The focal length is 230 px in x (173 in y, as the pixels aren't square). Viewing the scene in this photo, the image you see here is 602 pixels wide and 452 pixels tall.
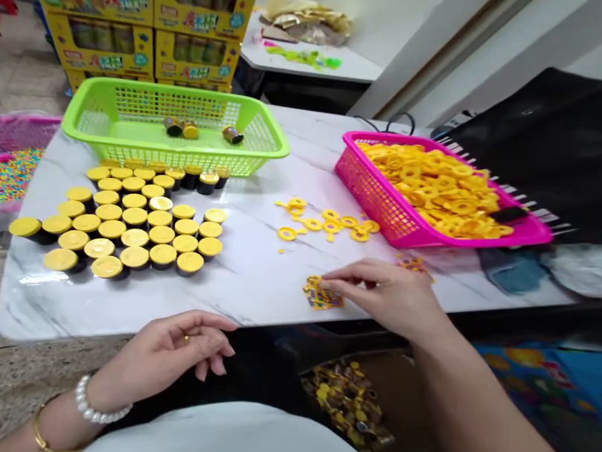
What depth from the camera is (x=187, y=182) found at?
0.36m

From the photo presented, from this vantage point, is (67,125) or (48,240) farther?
(67,125)

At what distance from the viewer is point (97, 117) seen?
1.115 feet

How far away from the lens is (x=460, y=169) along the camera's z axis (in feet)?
1.98

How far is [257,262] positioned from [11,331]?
0.31 metres

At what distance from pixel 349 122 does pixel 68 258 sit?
0.91m

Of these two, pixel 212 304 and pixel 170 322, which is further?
pixel 212 304

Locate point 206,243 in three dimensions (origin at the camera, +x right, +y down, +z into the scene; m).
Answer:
(-0.112, 0.028, 0.271)

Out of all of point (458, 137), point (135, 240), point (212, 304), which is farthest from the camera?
point (458, 137)

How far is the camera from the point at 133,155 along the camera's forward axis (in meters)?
0.30

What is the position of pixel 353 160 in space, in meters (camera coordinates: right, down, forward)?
(0.091, -0.168, 0.546)

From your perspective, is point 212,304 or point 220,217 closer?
point 212,304

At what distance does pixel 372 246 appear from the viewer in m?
0.49

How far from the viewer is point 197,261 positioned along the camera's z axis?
9.90 inches

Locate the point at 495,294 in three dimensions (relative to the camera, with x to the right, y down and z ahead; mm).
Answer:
(309, 161, 553)

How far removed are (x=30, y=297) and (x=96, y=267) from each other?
0.10 m

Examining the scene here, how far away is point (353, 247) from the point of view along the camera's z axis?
1.506 feet

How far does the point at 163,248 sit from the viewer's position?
238mm

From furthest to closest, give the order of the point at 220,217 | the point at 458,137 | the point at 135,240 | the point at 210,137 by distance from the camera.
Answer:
1. the point at 458,137
2. the point at 210,137
3. the point at 220,217
4. the point at 135,240

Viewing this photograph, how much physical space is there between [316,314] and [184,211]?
257 millimetres

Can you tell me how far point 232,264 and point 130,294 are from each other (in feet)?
0.47

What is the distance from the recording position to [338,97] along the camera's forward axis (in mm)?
1905

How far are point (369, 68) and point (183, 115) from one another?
113.5cm
